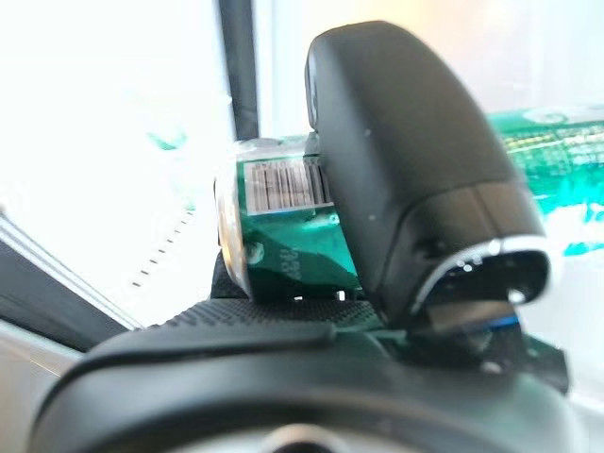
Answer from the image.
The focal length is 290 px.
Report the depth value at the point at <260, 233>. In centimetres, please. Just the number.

7.2

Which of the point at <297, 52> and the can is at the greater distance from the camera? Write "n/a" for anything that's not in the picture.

point at <297, 52>

